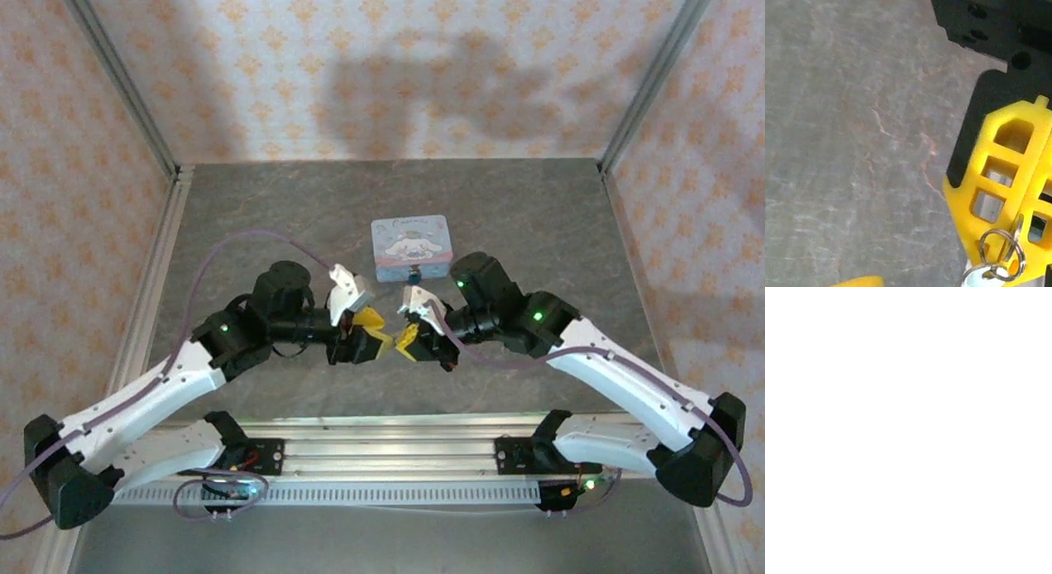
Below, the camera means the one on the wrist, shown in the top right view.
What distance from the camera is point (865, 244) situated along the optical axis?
0.356 meters

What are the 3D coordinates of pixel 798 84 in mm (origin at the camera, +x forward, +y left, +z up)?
(457, 128, 70)

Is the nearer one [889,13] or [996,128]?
[996,128]

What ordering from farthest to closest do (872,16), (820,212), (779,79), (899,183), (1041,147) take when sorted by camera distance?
(872,16) > (779,79) > (899,183) > (820,212) > (1041,147)

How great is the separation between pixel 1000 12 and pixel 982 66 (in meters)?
0.487

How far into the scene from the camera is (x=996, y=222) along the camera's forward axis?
111 millimetres

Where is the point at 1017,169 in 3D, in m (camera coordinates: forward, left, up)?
(0.108, -0.033, -0.008)

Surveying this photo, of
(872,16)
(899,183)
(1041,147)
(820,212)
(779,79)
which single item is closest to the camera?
(1041,147)

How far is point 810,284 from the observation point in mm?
324

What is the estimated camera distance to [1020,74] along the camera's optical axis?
0.346 feet

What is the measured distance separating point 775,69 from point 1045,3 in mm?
411

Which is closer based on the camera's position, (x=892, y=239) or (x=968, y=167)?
(x=968, y=167)

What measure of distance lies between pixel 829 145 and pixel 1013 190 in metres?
0.328

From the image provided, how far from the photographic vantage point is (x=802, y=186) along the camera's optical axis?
377 mm

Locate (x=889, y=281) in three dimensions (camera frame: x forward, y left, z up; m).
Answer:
(0.340, 0.016, -0.126)

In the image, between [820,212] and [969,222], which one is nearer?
[969,222]

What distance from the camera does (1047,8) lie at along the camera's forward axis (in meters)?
0.102

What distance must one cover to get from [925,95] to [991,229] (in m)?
0.400

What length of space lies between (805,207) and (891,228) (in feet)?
0.276

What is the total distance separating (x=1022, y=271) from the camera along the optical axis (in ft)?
0.354

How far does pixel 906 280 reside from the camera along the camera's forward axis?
344mm

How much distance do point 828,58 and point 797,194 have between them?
0.202 meters

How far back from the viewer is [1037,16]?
0.102 meters
